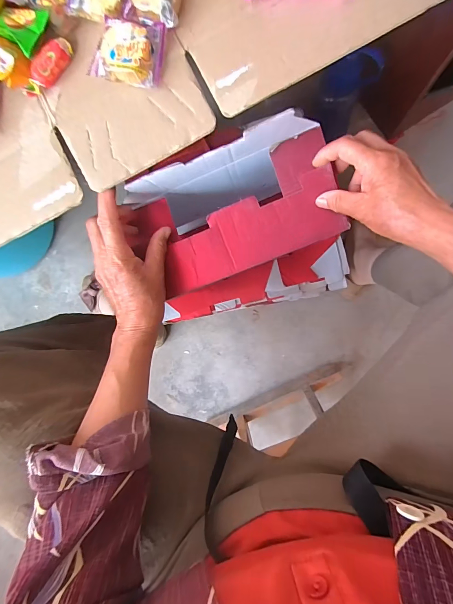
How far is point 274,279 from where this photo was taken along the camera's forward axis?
62.2cm

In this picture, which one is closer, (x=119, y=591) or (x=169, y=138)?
(x=119, y=591)

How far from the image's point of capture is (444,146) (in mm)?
747

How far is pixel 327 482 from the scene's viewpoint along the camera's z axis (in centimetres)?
29.5

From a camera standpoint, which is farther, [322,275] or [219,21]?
[322,275]

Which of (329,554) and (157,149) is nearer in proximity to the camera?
(329,554)

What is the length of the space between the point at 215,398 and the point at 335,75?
0.688 m

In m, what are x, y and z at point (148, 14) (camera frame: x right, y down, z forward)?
(-0.067, -0.250, 0.284)

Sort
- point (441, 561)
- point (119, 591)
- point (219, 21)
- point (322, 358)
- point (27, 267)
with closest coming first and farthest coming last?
1. point (441, 561)
2. point (119, 591)
3. point (219, 21)
4. point (322, 358)
5. point (27, 267)

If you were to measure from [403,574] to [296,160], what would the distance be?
362 millimetres

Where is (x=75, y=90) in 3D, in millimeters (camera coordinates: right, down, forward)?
(-142, -199, 308)

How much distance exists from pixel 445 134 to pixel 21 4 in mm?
838

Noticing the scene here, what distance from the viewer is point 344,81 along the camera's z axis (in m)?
0.584

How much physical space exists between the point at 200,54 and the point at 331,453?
16.53 inches

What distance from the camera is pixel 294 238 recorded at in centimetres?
37.5

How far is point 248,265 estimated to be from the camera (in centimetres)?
39.1

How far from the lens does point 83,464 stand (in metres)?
0.263

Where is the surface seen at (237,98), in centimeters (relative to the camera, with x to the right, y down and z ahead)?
(1.1, -18.6, 29.7)

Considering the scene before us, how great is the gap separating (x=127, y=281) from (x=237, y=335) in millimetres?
442

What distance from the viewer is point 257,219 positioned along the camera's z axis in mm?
375

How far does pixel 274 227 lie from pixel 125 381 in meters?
0.236

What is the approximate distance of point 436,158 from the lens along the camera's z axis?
0.750 m

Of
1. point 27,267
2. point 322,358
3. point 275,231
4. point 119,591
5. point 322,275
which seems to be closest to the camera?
point 119,591
